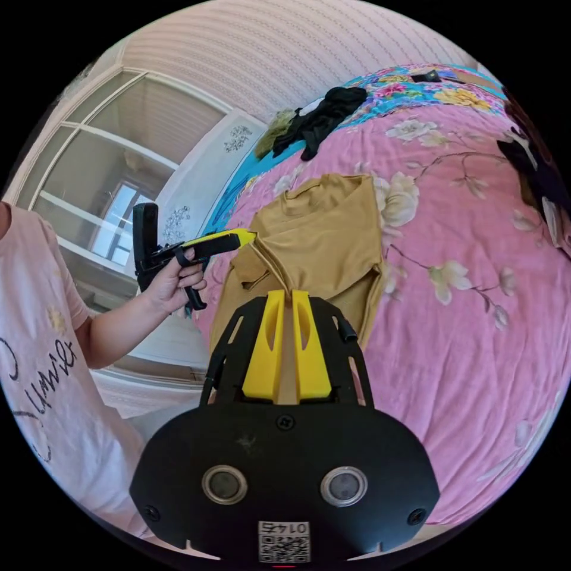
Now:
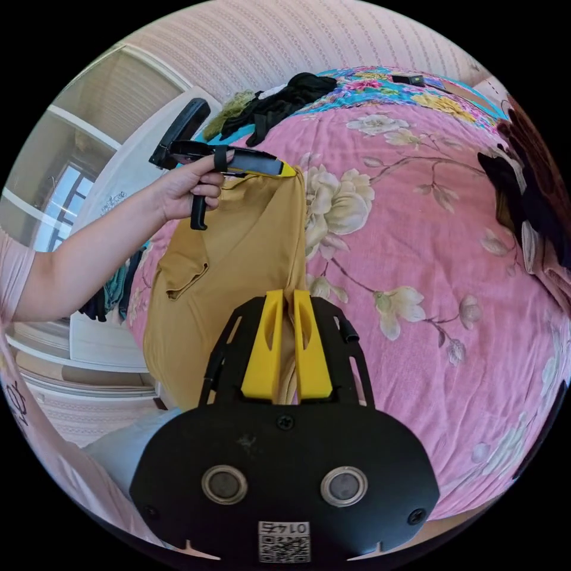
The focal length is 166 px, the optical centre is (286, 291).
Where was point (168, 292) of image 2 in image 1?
[242, 284]
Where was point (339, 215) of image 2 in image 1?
[393, 210]
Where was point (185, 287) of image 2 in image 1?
[259, 279]
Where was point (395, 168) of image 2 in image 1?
[432, 167]
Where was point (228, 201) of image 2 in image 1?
[293, 208]
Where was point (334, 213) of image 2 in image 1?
[388, 210]
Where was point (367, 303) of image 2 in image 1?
[423, 277]
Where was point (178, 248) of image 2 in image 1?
[250, 249]
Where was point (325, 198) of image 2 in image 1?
[380, 198]
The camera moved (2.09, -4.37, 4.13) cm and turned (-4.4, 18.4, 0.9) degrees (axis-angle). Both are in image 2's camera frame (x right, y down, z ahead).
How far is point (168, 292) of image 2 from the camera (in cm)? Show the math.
Same point in image 1: (242, 284)
Lens distortion: too large to triangulate
Depth ≈ 30.5 cm
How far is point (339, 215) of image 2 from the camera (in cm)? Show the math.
Same point in image 1: (393, 210)
Lens distortion: too large to triangulate
Depth ≈ 19.3 cm
